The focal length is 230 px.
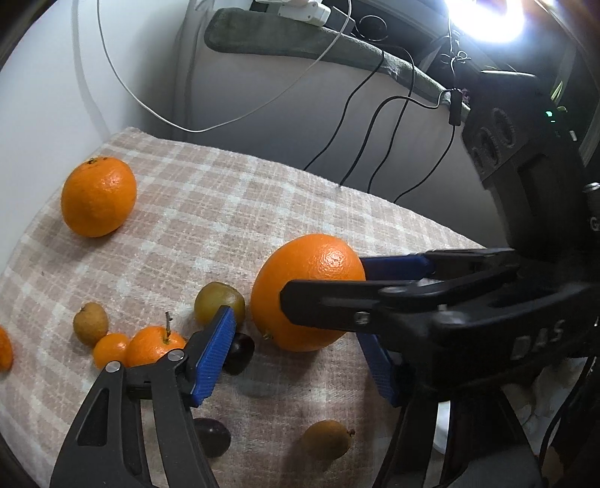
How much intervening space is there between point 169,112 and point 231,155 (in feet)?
0.801

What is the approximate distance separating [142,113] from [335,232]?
1.160 feet

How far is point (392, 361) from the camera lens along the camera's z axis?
7.3 cm

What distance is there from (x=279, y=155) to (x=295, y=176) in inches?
6.74

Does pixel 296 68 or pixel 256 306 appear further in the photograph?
pixel 296 68

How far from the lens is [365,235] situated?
240mm

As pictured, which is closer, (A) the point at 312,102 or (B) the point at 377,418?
(B) the point at 377,418

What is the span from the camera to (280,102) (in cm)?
33.1

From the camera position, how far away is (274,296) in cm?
11.3

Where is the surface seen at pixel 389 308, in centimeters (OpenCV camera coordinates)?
(2.7, 1.7, 6.3)

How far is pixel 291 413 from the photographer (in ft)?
0.381

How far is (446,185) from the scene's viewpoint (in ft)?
1.323

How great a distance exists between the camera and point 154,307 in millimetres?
130

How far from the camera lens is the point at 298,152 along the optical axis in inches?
15.69

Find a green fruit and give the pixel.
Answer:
(219, 303)

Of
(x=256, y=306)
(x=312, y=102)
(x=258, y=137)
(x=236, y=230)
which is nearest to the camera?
(x=256, y=306)

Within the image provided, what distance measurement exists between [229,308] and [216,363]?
0.033m

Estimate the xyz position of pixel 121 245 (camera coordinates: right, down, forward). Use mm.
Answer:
(-139, -3, 145)

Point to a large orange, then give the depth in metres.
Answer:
[308, 261], 0.117 metres

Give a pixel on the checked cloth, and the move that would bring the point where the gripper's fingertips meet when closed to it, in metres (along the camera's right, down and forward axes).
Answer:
[233,210], offset (-0.057, -0.070, 0.072)
